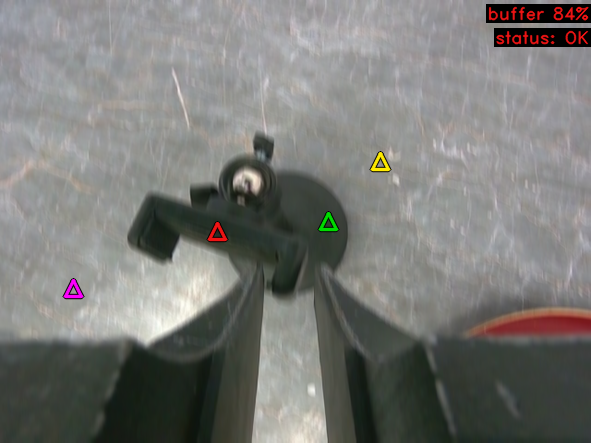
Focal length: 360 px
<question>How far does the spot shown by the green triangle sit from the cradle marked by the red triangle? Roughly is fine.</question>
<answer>The cradle marked by the red triangle and the spot shown by the green triangle sit about 18 cm from each other.</answer>
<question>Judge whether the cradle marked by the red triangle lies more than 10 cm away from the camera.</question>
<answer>Yes</answer>
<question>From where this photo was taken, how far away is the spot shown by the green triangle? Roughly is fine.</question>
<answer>The camera is separated from the spot shown by the green triangle by 32 cm.</answer>
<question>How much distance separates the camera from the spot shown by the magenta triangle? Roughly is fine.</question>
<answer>The camera is separated from the spot shown by the magenta triangle by 35 cm.</answer>
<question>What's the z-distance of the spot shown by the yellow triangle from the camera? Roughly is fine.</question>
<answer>From the look of it, the spot shown by the yellow triangle is 34 cm from the camera.</answer>
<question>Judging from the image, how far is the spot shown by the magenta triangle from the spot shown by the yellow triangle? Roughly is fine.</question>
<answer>A straight line from the spot shown by the magenta triangle to the spot shown by the yellow triangle would be 32 cm long.</answer>
